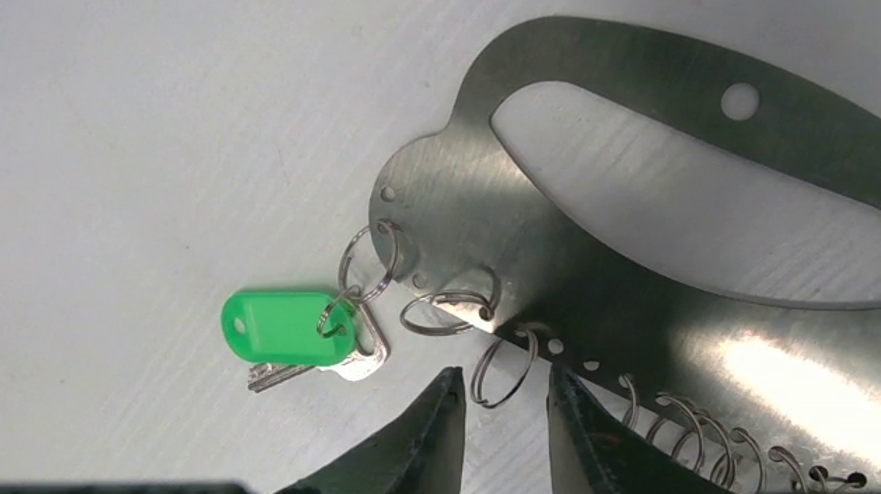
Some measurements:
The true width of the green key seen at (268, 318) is 2.2 centimetres.
